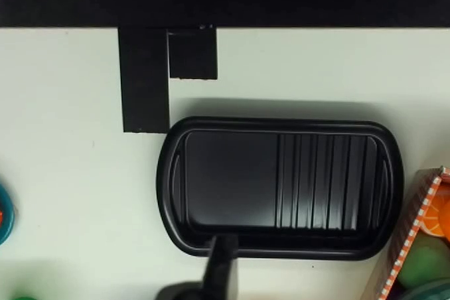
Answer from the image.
If you stood behind the camera looking the way it points, which hand would be on the side of the watermelon plushie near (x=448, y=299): left or right?
right
If air were blown at the watermelon plushie from the photo's middle outward, which way would the watermelon plushie be pushed, left or right?
right
